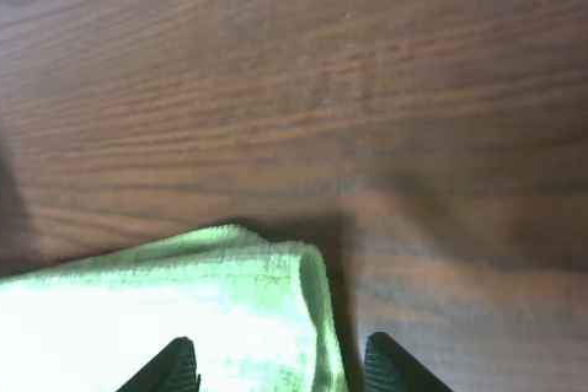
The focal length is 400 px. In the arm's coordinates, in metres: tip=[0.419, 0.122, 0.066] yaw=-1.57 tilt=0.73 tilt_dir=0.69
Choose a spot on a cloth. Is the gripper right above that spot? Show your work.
Cloth: at (43, 337)
Going straight down, the gripper lands at: (367, 324)
Gap right in the image ≈ -0.181 m
Gap up in the image ≈ -0.020 m
Image right, in the arm's axes = (cos(yaw), sin(yaw)) = (cos(-1.57), sin(-1.57)) = (0.001, -1.000)
Image up, in the arm's axes = (-sin(yaw), cos(yaw)) = (1.000, 0.001)
Move = gap right × image right + gap up × image up = -0.181 × (0.001, -1.000) + (-0.020) × (1.000, 0.001) = (-0.020, 0.181) m
Target = tip + move = (0.419, 0.122) + (-0.020, 0.181) = (0.399, 0.303) m
Distance to move = √((-0.020)² + 0.181²) = 0.182 m
Lined up (within 0.02 m)? 0.182 ≥ 0.02, so no
